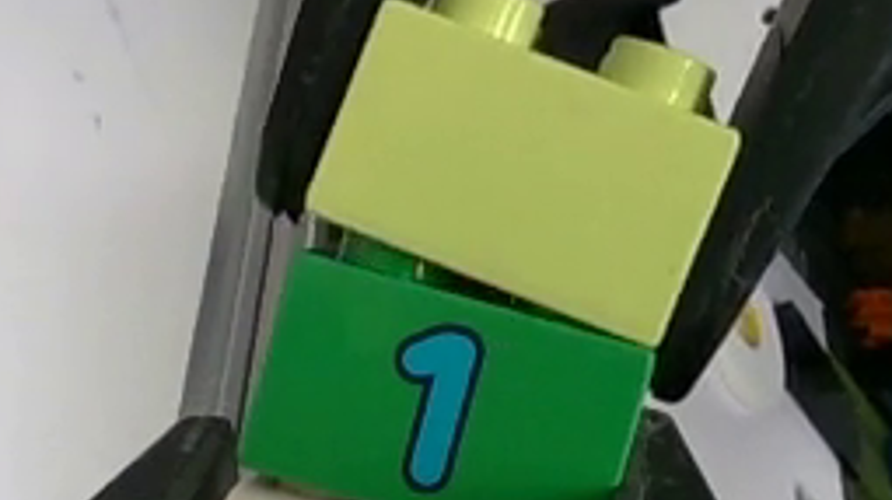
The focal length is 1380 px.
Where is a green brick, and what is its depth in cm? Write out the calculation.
Position in the image: (372, 347)
Edge pixels: (268, 358), (625, 459)
Apparent size = √((625 - 268)² + (459 - 358)²) = 371 px
Actual size ≈ 3.1 cm
Distance = focal length · actual size / apparent size = 1380 · 3.1 / 371 = 11.5 cm
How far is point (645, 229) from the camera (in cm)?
11.1
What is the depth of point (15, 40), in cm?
43.9
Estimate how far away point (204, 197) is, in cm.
49.6
